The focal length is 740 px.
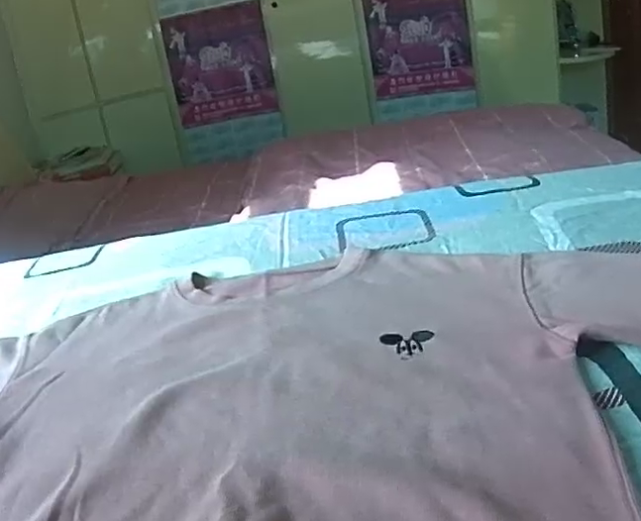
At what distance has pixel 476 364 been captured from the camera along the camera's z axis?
561 mm

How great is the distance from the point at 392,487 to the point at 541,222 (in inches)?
17.45

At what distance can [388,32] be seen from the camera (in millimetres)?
2771

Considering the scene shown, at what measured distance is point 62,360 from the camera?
0.686 metres

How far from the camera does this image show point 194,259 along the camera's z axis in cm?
86.7

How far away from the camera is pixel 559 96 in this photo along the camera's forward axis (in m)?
2.877

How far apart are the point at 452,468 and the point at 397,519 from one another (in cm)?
5.6

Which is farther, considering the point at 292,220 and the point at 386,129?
the point at 386,129

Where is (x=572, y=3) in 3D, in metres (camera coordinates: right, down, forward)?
(1.095, -1.196, 3.058)

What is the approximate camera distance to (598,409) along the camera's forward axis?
48.3 centimetres

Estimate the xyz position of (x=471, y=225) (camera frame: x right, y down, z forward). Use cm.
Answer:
(16.8, -4.2, 82.2)

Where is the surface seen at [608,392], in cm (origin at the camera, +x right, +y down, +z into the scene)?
(21.1, 9.1, 50.7)

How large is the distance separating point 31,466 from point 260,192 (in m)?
1.367

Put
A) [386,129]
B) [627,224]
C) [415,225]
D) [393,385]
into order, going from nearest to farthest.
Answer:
[393,385]
[627,224]
[415,225]
[386,129]

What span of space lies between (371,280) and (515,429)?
278mm

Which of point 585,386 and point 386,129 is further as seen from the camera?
point 386,129

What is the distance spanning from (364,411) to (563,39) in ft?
9.446

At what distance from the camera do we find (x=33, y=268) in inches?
37.52

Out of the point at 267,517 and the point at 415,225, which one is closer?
the point at 267,517

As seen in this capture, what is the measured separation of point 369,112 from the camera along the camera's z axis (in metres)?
2.883

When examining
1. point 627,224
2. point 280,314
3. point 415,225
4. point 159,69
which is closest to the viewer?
point 280,314

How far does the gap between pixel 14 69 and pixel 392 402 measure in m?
2.741

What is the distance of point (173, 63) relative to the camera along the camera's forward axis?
281.4cm
